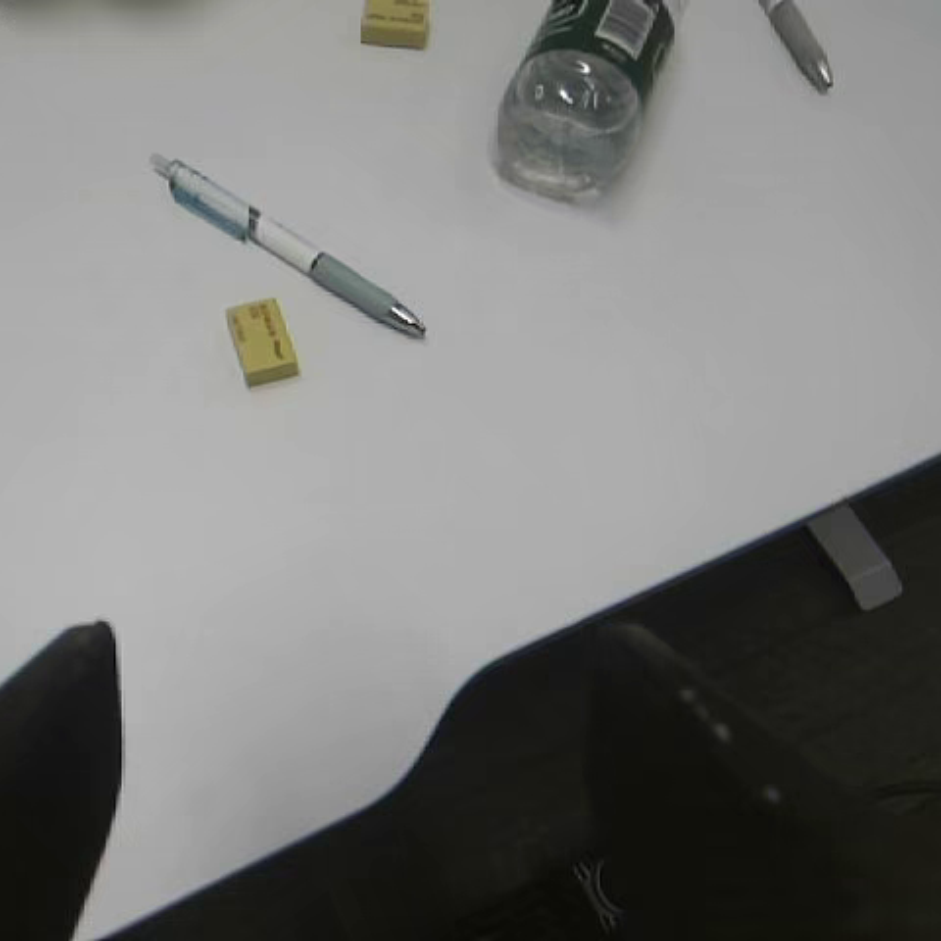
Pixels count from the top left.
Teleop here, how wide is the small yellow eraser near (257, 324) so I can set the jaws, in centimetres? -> 2.1
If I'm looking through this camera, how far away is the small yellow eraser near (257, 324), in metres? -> 0.383
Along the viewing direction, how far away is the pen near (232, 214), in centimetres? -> 41.4
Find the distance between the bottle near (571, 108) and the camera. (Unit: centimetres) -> 39.6
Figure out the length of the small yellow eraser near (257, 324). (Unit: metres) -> 0.033
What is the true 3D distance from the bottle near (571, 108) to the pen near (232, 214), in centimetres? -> 14.7
